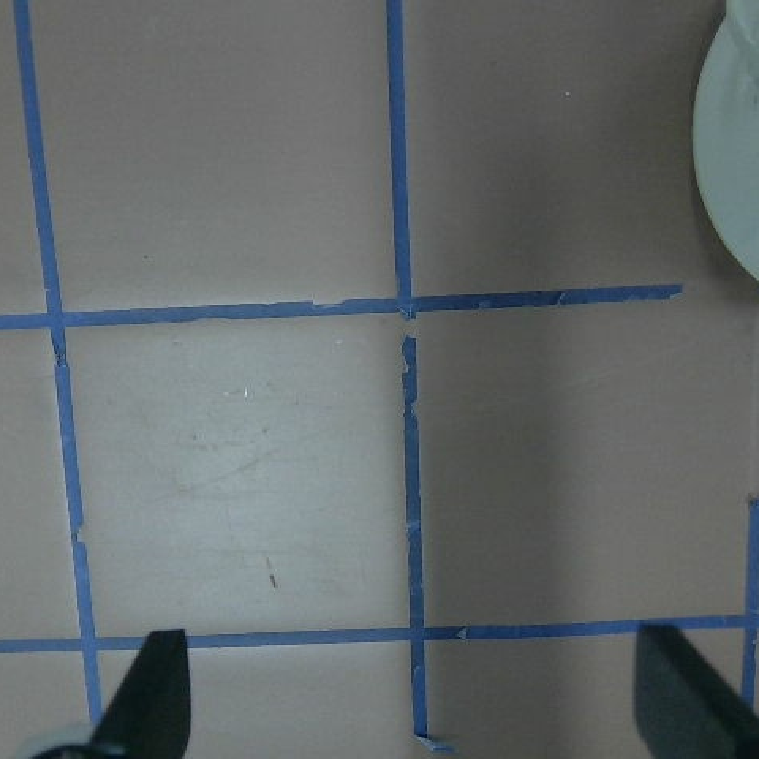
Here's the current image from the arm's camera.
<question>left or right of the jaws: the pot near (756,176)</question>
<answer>right</answer>
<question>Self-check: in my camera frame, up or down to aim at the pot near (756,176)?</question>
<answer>up</answer>
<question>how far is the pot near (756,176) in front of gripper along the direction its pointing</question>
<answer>25.2 centimetres</answer>
